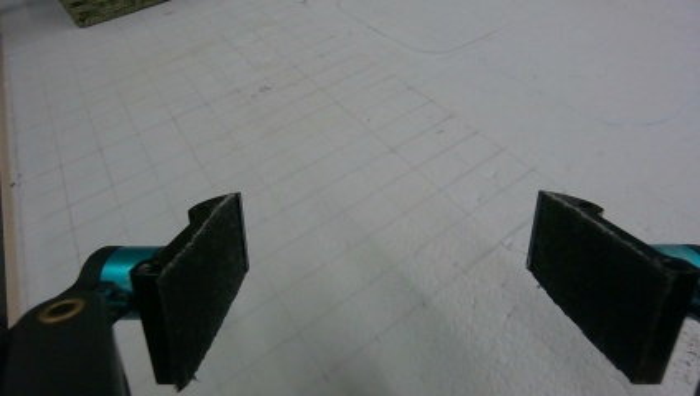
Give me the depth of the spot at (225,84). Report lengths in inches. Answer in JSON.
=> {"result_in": 10.3}
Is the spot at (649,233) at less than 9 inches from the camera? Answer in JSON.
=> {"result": true}
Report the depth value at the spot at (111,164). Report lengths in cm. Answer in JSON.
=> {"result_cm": 21.8}
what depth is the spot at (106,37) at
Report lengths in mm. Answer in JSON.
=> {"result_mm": 331}
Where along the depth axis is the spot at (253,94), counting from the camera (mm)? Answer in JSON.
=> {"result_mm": 252}
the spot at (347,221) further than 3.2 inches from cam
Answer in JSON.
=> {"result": true}
